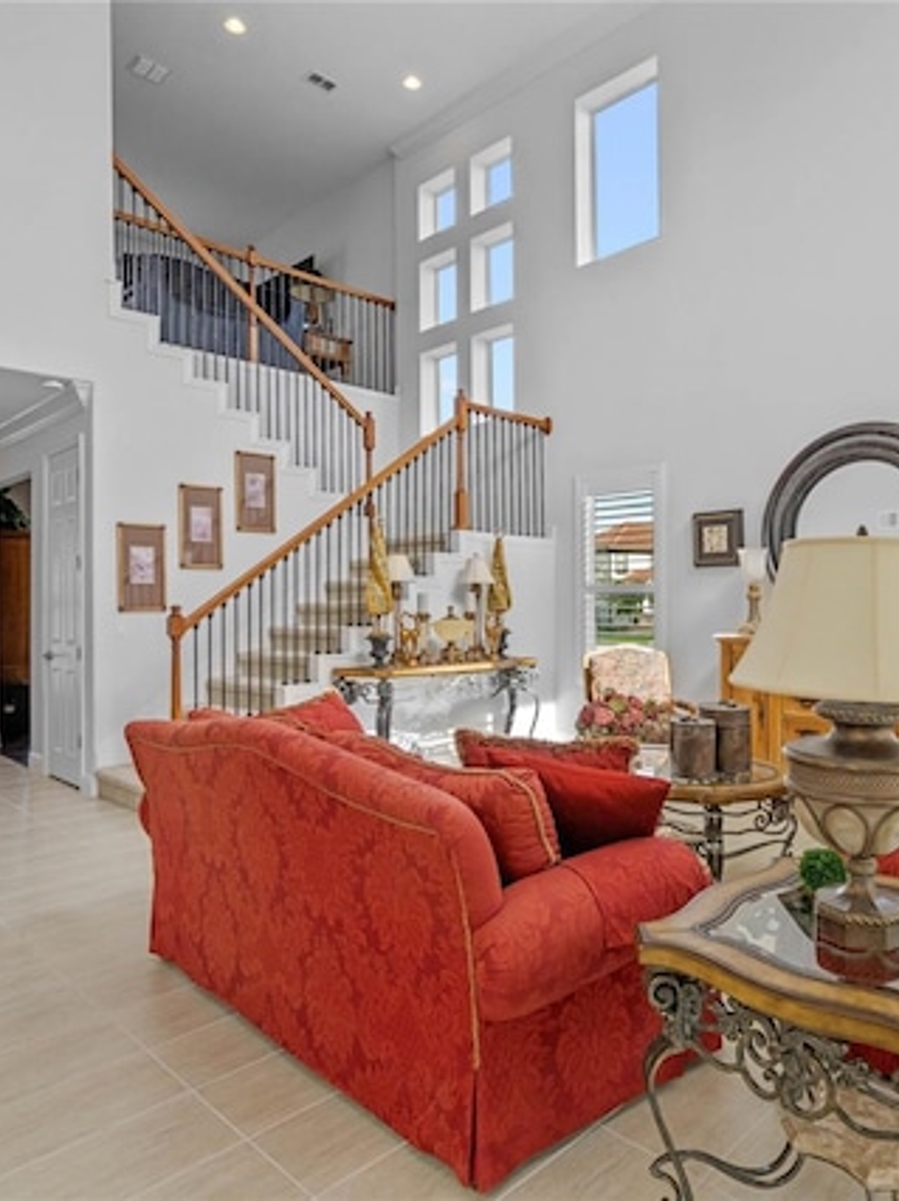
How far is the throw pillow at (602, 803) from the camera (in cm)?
241.0
